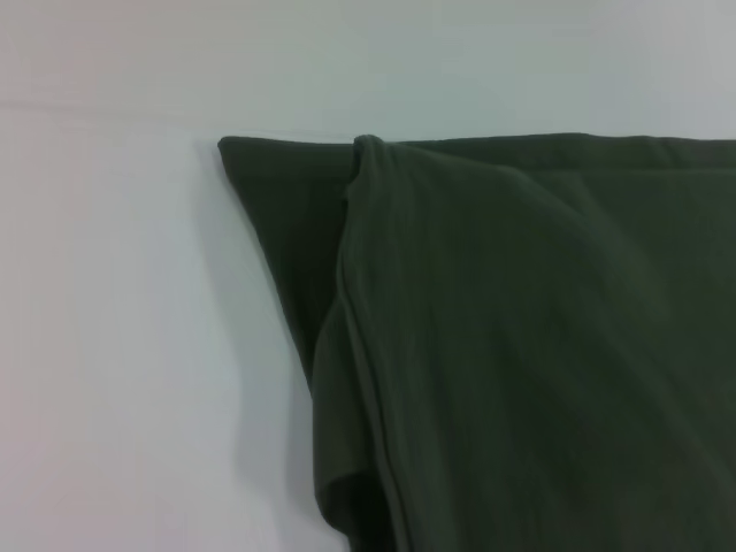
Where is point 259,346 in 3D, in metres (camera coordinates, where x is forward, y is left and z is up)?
(0.246, 0.035, -0.023)

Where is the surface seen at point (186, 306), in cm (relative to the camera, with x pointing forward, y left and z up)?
(24.5, 6.1, -0.9)

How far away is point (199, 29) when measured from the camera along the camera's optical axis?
325mm

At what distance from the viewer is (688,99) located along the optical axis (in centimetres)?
43.5

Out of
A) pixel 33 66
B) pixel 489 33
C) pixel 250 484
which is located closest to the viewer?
pixel 250 484

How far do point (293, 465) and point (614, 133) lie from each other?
267 mm

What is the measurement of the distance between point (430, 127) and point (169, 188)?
135 millimetres

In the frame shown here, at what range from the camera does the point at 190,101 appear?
0.984ft

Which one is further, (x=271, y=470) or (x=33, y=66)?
(x=33, y=66)

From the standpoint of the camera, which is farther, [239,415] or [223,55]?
[223,55]

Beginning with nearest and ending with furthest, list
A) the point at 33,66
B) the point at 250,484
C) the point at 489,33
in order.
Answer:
the point at 250,484
the point at 33,66
the point at 489,33

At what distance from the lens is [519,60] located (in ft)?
1.308

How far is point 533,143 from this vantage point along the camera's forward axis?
0.350 meters

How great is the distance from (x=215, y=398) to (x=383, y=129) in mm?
160

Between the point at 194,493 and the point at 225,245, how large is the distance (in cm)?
9.4

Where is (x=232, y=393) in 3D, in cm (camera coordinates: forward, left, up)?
(23.3, 4.2, -3.8)

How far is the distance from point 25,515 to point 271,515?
2.70 inches

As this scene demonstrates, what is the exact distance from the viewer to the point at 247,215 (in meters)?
0.275

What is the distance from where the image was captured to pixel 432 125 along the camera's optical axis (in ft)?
1.126

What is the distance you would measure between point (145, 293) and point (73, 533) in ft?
0.265

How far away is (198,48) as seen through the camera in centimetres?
31.9

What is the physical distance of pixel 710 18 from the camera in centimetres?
50.5

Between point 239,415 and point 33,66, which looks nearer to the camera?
point 239,415
